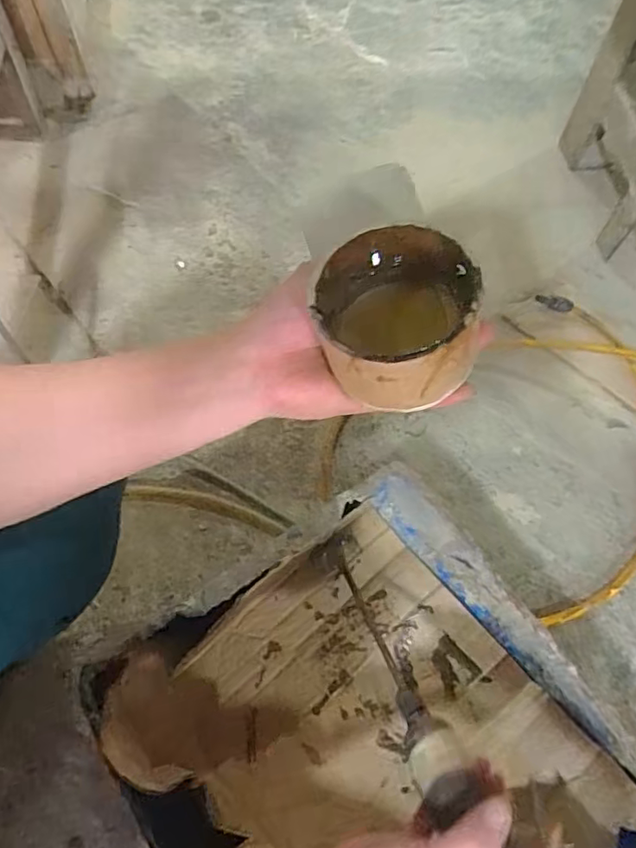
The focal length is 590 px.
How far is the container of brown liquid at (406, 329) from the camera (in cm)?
30.4
